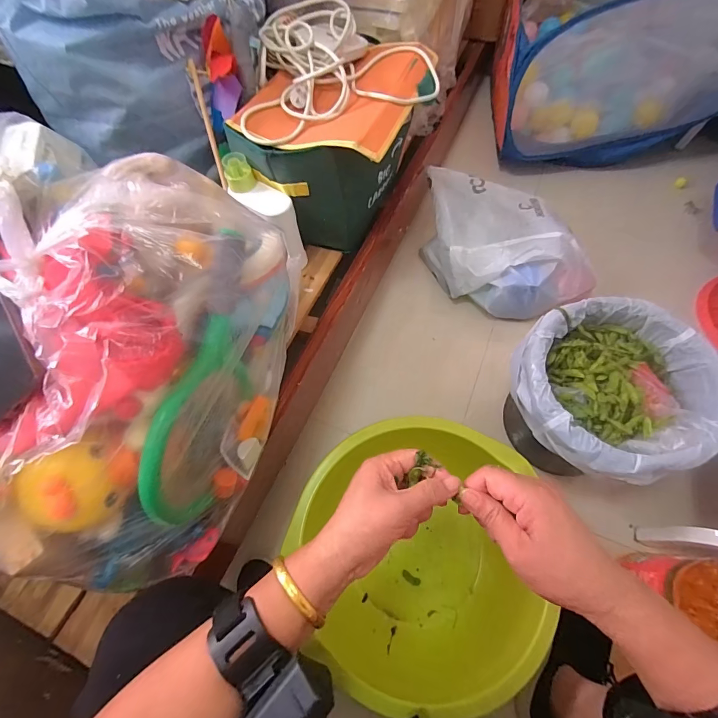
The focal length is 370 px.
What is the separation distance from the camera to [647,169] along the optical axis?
1146 millimetres

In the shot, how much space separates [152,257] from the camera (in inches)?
14.29

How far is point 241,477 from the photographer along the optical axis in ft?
1.715

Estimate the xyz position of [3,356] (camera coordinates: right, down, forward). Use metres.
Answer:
(-0.371, -0.003, 0.393)

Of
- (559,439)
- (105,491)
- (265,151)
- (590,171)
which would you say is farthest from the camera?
(590,171)

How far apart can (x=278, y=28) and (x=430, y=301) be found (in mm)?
638

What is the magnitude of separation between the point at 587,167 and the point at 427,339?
0.846 metres

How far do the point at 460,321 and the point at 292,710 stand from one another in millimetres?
837

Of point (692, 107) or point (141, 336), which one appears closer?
point (141, 336)

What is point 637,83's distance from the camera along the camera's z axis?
3.435ft

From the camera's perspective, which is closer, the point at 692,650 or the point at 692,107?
the point at 692,650

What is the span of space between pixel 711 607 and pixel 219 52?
3.566 feet

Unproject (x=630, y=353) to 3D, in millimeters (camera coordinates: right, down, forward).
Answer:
(457, -9, 617)

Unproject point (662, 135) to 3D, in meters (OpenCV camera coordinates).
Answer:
(0.906, -0.666, 1.089)

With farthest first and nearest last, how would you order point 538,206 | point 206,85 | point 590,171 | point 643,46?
point 590,171 > point 643,46 > point 538,206 > point 206,85

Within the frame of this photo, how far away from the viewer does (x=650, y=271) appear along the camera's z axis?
120.7cm

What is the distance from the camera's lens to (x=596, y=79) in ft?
3.539

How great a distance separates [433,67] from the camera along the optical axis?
72.7cm

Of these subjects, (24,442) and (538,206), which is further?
(538,206)

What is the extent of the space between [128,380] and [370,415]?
0.598m

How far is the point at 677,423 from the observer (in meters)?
0.548

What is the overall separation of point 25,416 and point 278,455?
1.327 feet

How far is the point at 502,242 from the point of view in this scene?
84.3 centimetres
